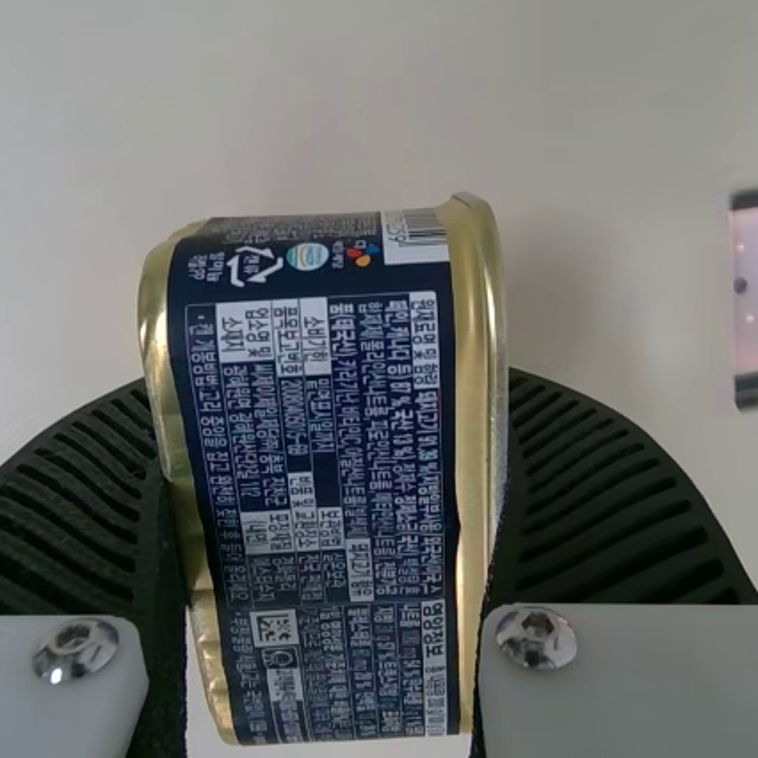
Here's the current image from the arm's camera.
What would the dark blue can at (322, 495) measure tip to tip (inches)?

Estimated 3.1 inches.

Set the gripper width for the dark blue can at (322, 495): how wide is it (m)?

0.044 metres or so.

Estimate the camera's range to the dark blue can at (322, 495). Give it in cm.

It's roughly 9.5 centimetres from the lens.

